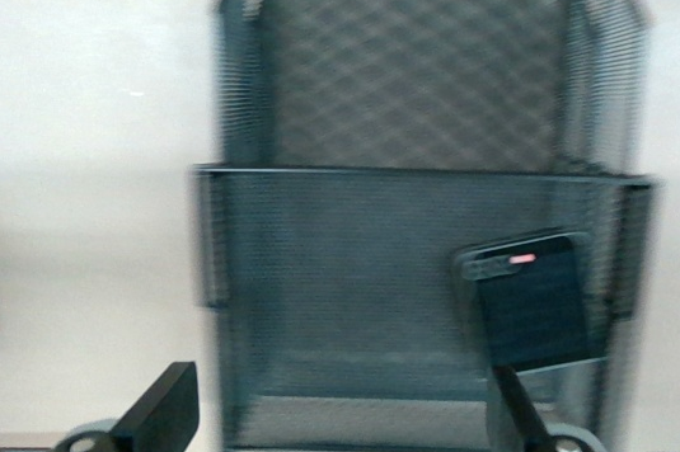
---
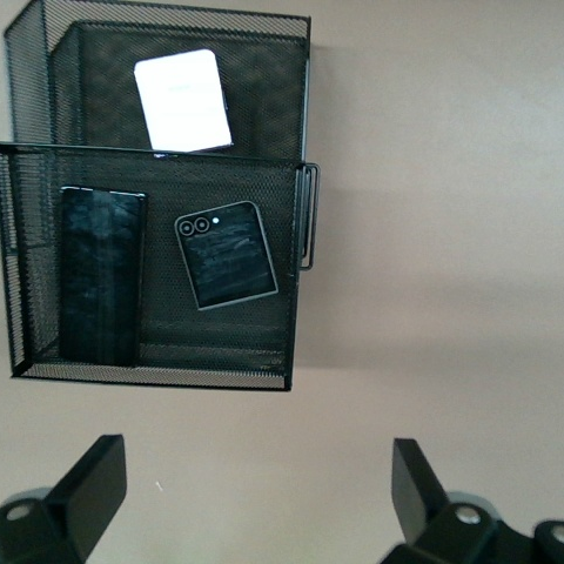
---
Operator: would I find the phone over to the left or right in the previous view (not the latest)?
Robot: right
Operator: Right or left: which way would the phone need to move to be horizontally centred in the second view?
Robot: right
